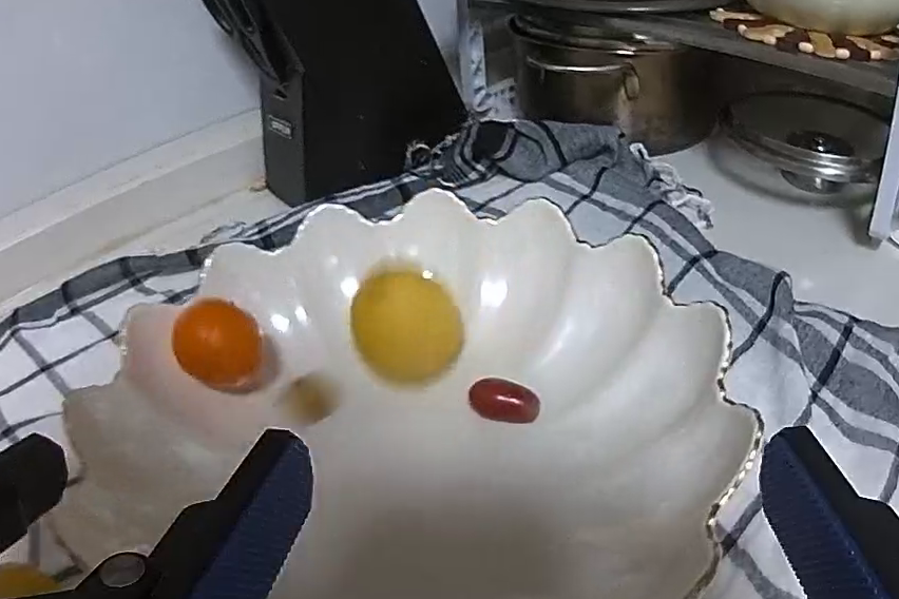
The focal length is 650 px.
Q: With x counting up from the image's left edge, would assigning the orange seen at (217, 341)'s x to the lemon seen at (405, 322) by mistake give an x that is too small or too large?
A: too small
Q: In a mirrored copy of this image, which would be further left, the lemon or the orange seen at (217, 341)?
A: the lemon
